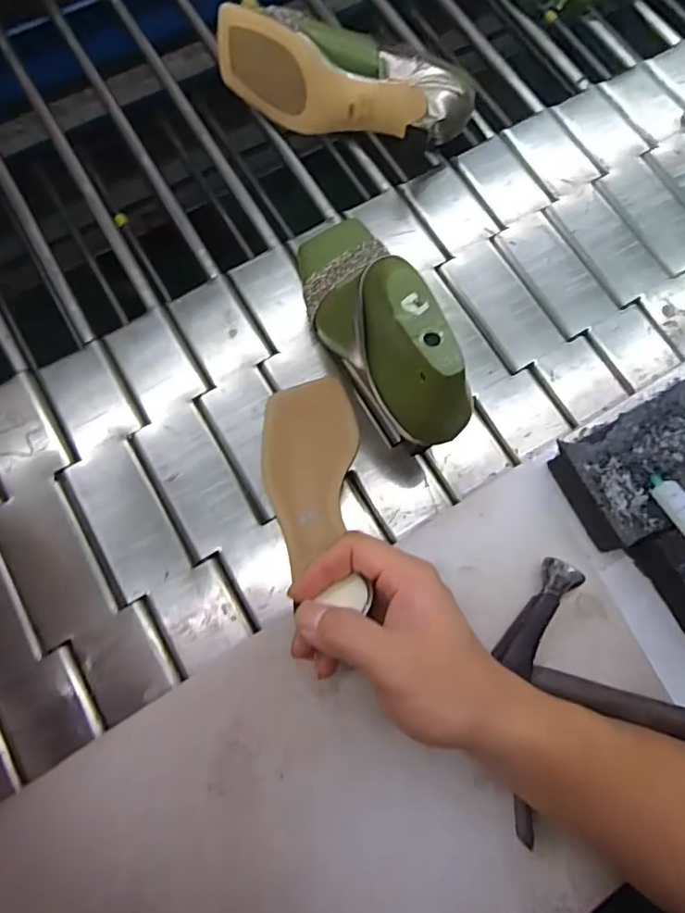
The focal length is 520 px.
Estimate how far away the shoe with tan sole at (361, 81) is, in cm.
49.7
